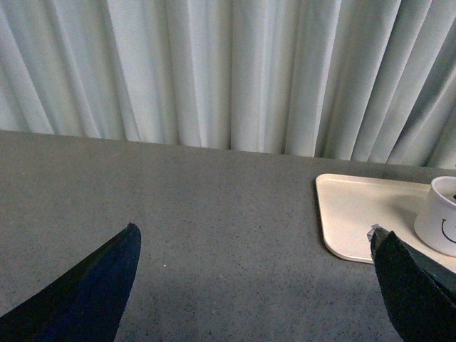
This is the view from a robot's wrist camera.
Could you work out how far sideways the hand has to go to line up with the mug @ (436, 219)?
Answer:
11.3 in to the right.
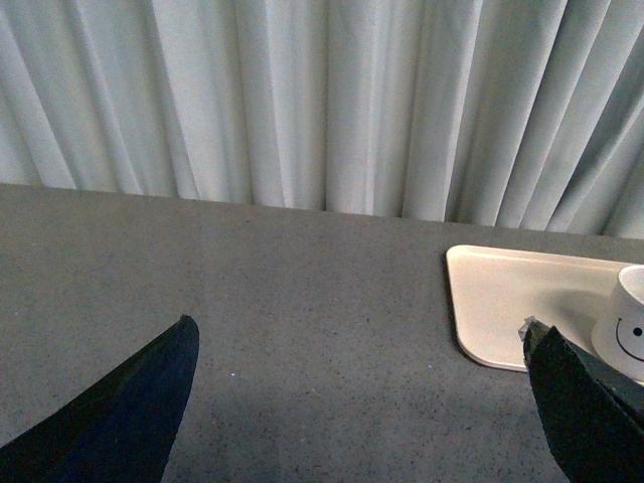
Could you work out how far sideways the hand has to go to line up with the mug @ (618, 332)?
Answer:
11.2 in to the right.
